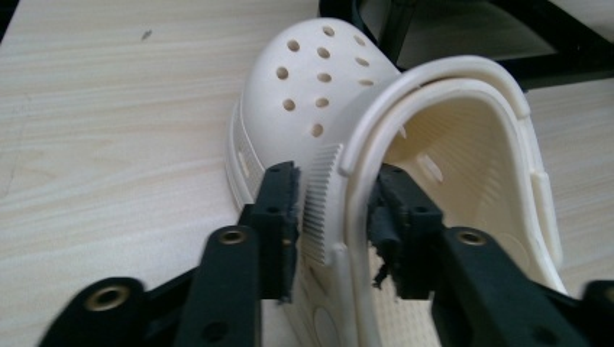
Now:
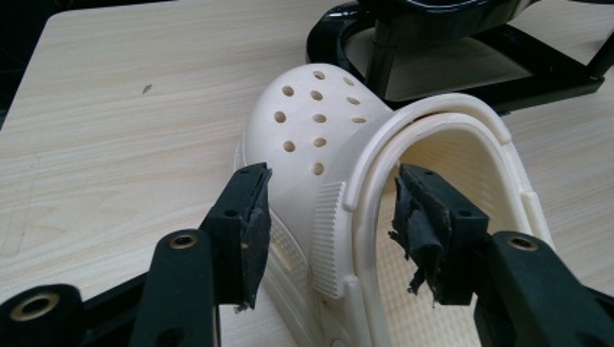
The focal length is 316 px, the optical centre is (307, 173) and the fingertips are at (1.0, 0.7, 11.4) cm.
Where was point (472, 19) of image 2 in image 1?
out of view
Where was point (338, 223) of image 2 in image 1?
[332, 187]
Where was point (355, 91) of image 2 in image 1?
[365, 52]
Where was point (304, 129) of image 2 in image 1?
[307, 88]
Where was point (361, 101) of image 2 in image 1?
[370, 63]
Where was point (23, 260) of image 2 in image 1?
[12, 203]
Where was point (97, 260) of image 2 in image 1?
[87, 209]
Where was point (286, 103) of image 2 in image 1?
[290, 58]
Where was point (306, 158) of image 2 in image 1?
[305, 118]
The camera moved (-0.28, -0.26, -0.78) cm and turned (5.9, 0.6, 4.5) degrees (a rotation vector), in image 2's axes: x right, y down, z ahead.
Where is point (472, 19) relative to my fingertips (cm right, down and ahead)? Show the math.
In image 1: out of view, so can't triangulate
Depth ≈ 18.0 cm
Right of the camera ≈ 9.6 cm
Down from the camera ≈ -8.9 cm
From the fingertips = (right, down, depth) - fingertips = (9.6, -8.9, 18.0) - (1.0, 0.7, 11.4) = (8.6, -9.6, 6.6) cm
If I closed now, would that point be between the fingertips? no
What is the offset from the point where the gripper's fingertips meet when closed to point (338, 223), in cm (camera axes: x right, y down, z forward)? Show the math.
In image 1: (332, 187)
Lens distortion: small
With the camera's turn undone = (332, 187) rotated by (-5.9, -0.6, -4.5) degrees = (331, 218)
Disparity in x = 331 - 338 = -7 px, too small to triangulate
Depth ≈ 9.0 cm
Right of the camera = (x - centre x) · depth / focal length = (338 - 307) · 9.0 / 316 = 0.9 cm
Down from the camera = (y - centre y) · depth / focal length = (223 - 173) · 9.0 / 316 = 1.4 cm
From the fingertips = (right, down, depth) - fingertips = (0.9, 1.4, 9.0) - (1.0, 0.7, 11.4) = (-0.1, 0.7, -2.4) cm
If I closed now, would that point be between the fingertips? yes
